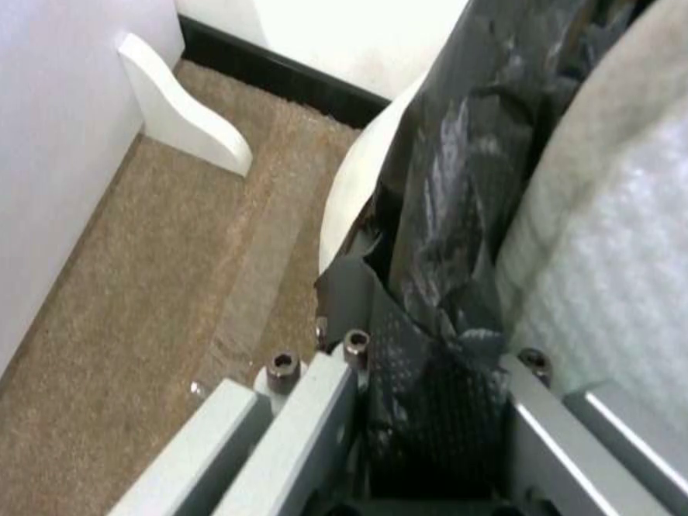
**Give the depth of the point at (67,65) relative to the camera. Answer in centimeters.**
34.5 centimeters

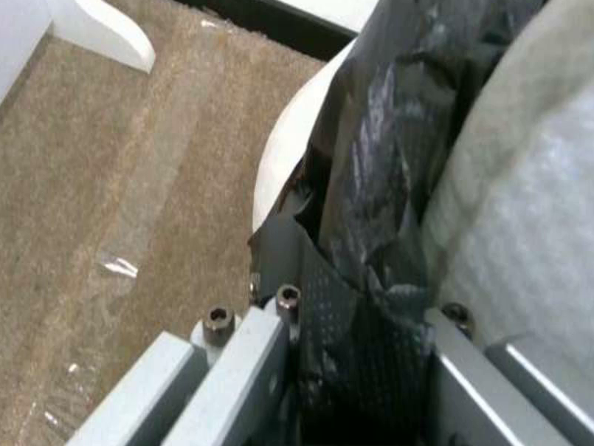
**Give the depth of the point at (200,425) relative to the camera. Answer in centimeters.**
6.5 centimeters

